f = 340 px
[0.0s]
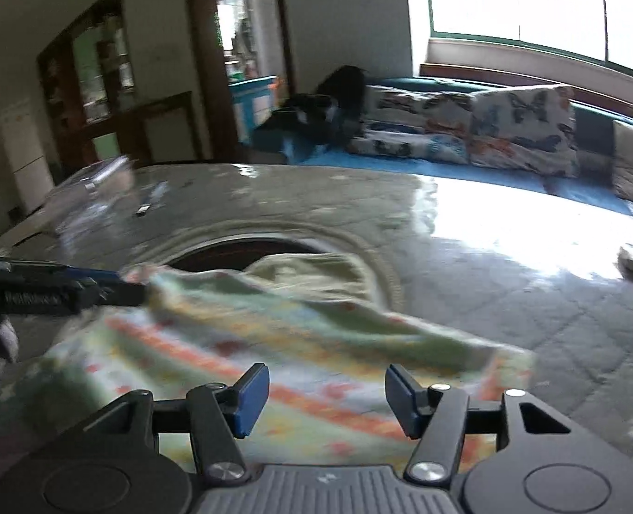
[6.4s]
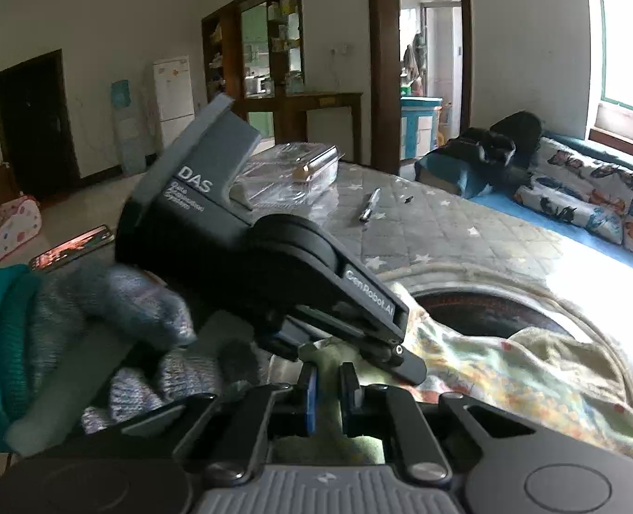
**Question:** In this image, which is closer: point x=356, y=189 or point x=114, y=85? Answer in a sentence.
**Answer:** The closer one is point x=356, y=189.

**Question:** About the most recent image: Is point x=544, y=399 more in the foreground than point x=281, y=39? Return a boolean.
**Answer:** True

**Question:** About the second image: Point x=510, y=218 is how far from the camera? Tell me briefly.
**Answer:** Roughly 499 mm from the viewpoint.

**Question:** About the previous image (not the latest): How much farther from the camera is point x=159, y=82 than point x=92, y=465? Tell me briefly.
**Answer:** Roughly 2477 mm.

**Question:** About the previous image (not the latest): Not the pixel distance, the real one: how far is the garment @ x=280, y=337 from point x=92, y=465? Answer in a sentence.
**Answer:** They're about 170 mm apart.

